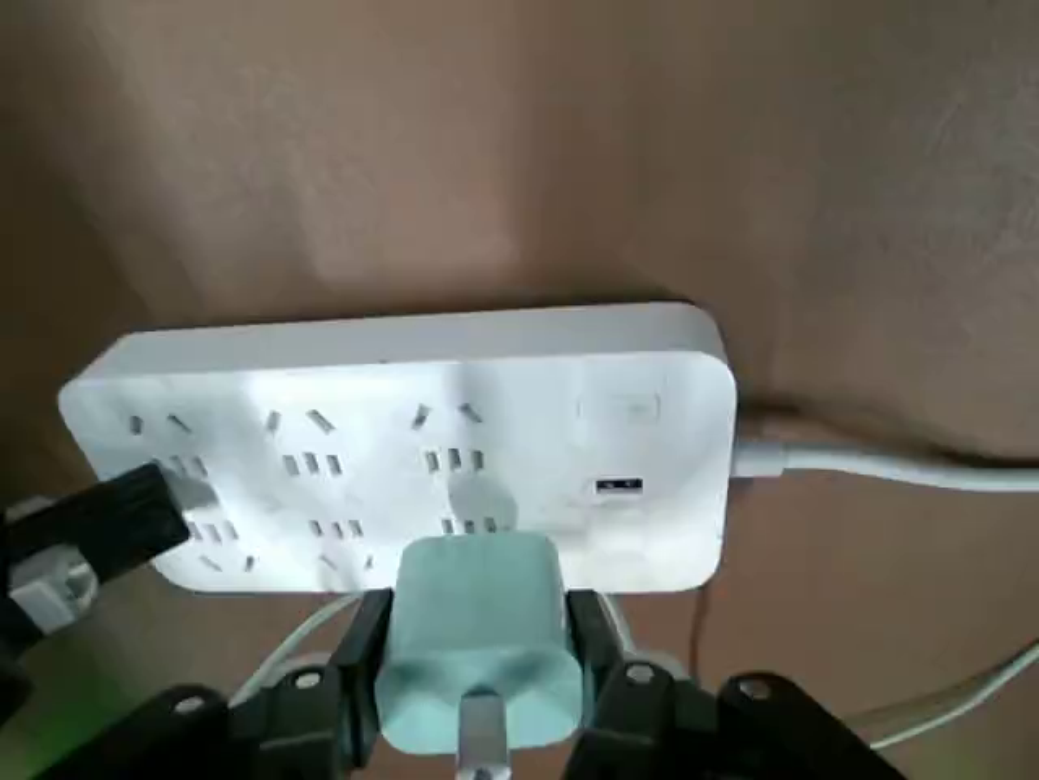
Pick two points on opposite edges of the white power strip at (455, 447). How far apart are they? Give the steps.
Actual span ≈ 18.2 cm
Edge pixels: (80, 447), (732, 447)
Apparent span = 732 - 80 = 652 px
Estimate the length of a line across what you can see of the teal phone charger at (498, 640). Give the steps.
Actual span ≈ 3.8 cm
Edge pixels: (384, 649), (569, 635)
Apparent span = √((569 - 384)² + (649 - 635)²) = 186 px
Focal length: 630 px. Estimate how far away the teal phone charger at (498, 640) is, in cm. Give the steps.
Distance from the camera = focal length · actual span / apparent span = 630 · 3.8 / 186 = 12.9 cm
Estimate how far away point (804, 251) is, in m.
0.162
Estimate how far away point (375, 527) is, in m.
0.187
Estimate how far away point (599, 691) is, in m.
0.111
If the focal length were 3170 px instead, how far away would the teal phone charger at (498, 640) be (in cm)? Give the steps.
Distance from the camera = focal length · actual span / apparent span = 3170 · 3.8 / 186 = 64.8 cm
